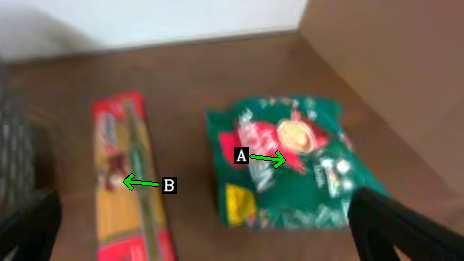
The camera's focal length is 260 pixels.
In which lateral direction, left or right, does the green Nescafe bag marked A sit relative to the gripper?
Right.
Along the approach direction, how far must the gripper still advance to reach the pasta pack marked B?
Approximately 0.218 metres.
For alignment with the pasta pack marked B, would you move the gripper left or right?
Left.
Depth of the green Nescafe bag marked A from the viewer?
Approximately 0.353 metres.
